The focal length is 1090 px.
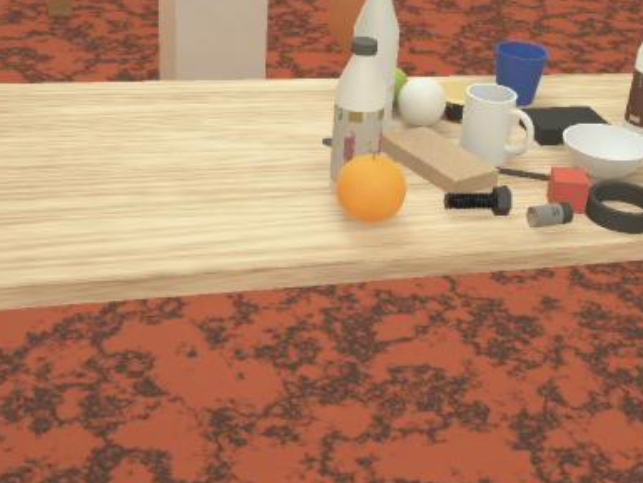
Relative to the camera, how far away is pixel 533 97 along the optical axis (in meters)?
1.613

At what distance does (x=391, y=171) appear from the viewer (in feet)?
4.019

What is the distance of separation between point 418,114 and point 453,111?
6.7 centimetres

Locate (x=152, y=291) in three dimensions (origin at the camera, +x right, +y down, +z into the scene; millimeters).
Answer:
(-173, 52, 1144)

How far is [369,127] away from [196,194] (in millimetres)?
218

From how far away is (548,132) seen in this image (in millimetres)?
1475

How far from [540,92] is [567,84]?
6.8cm

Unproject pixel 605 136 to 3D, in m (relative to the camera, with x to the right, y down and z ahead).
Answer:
(0.387, -0.144, 1.457)

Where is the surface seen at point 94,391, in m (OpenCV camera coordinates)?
(-0.435, 0.289, 2.145)

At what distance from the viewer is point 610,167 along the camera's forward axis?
1.367 metres

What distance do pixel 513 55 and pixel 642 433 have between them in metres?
0.888

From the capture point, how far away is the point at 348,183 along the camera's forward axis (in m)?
1.223

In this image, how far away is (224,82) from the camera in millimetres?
1605

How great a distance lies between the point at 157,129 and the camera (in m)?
1.447

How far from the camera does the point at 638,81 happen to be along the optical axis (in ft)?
4.726

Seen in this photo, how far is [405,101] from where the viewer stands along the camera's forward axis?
1484 mm
